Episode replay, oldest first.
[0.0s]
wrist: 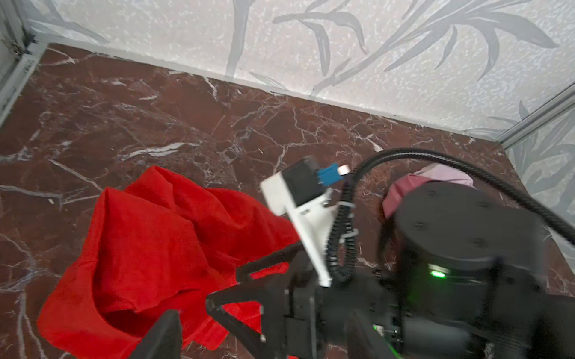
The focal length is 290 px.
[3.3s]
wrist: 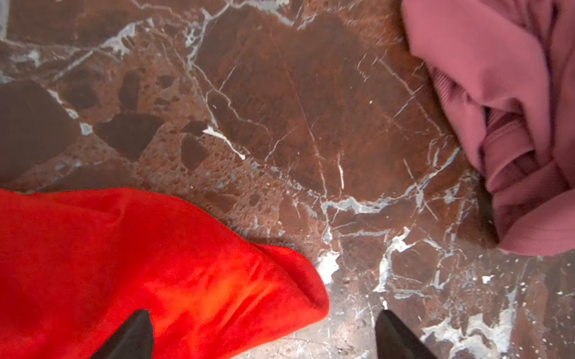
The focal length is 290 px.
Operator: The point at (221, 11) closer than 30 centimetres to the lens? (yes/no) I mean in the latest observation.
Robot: yes
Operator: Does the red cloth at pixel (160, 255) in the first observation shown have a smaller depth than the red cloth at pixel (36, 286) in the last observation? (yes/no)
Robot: no
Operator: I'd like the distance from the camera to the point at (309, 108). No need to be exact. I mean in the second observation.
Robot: 17 centimetres
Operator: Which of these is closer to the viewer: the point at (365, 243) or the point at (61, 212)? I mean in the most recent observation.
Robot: the point at (61, 212)
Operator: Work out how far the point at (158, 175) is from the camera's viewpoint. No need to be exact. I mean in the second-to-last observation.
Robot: 38 centimetres
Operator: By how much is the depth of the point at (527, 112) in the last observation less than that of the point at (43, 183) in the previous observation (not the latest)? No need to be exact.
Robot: 21 centimetres
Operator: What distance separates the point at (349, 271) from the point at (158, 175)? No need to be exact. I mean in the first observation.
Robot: 28 centimetres
